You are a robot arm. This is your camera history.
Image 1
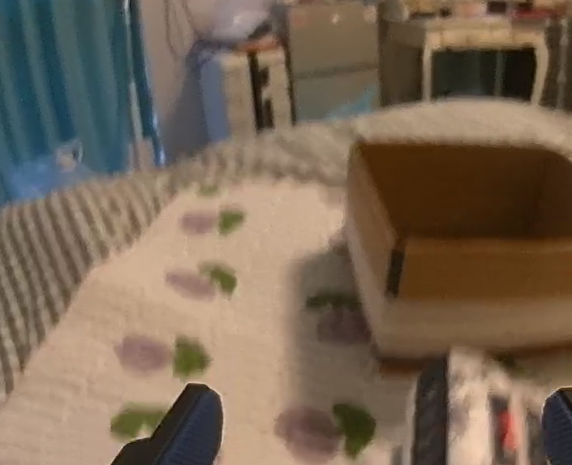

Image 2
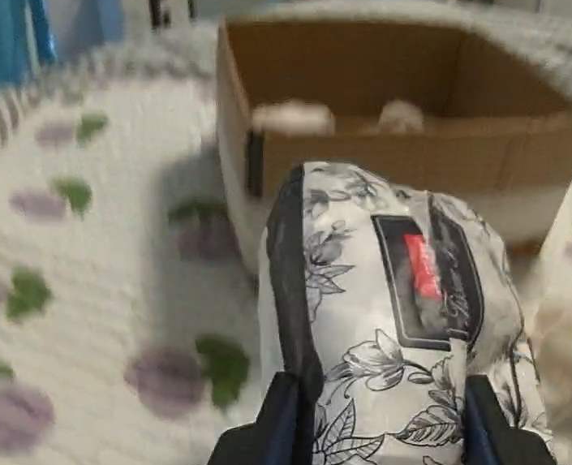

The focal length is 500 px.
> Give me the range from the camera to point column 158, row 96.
The depth is 18.1 in.
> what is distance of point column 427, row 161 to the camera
The depth is 9.4 in.
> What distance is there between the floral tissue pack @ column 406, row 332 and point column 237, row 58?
Just about 12.1 in.
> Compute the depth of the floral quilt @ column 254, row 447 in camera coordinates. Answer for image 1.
It's about 11.5 in away.
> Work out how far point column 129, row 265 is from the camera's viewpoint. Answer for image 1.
16.9 in.
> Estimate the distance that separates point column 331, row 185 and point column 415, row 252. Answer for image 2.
About 1.3 in.
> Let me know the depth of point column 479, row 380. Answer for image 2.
The depth is 4.2 in.
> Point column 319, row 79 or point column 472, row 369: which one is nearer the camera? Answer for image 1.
Closer: point column 472, row 369
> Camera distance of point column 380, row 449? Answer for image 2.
It's 3.5 in away.
